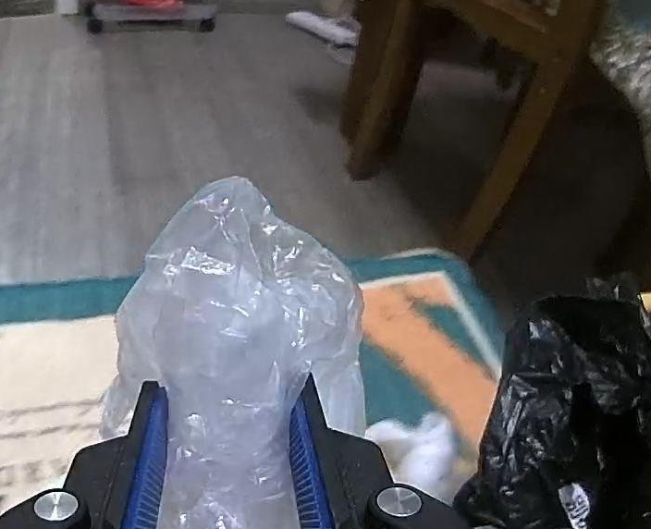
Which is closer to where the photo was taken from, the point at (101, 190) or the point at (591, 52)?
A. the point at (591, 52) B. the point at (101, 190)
A
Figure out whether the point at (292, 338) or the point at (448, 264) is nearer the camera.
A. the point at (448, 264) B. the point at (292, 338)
B
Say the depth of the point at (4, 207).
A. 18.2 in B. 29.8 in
B
